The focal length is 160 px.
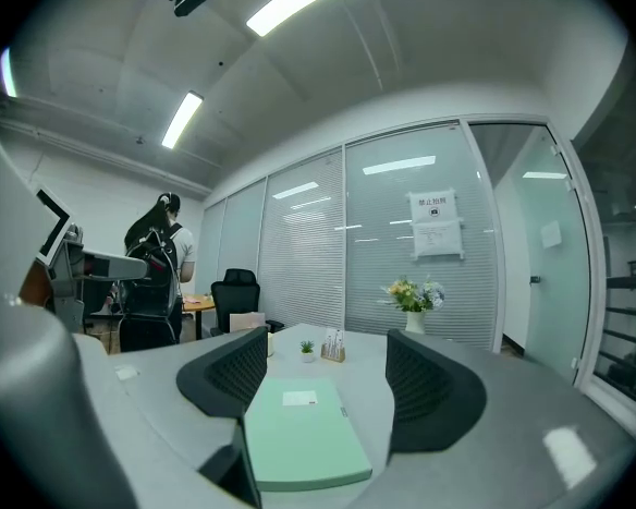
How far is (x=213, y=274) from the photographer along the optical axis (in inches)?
98.11

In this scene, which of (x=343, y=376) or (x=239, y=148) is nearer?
(x=343, y=376)

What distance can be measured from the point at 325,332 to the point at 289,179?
1.60m

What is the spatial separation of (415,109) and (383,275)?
1.51m

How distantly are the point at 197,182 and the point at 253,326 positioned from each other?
139.05 inches

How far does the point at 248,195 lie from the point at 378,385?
8.068ft

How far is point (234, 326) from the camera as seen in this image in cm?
132.4

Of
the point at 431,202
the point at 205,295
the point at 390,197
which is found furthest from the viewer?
the point at 205,295

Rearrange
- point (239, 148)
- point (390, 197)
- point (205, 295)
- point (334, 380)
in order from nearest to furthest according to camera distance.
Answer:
point (334, 380)
point (390, 197)
point (205, 295)
point (239, 148)

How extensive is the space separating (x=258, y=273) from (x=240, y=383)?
1.90 meters

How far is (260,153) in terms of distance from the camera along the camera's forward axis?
2.19 m

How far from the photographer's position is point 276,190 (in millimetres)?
1863

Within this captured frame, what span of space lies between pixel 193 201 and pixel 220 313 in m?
3.07

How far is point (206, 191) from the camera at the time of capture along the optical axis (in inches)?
118.40

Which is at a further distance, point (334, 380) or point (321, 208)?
point (321, 208)

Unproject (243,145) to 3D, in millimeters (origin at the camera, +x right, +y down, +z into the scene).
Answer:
(-1405, -2010, 2597)

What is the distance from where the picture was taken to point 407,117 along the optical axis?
42.82 inches

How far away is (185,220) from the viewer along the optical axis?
2.94 meters

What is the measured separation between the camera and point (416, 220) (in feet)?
3.36

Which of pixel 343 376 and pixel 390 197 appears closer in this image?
pixel 343 376

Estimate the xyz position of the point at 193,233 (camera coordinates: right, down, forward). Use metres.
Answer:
(-2.635, -0.422, 3.029)

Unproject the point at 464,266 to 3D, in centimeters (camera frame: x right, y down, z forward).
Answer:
(93.0, 8.2, 83.4)

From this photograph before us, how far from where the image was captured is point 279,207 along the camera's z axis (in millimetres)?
1786
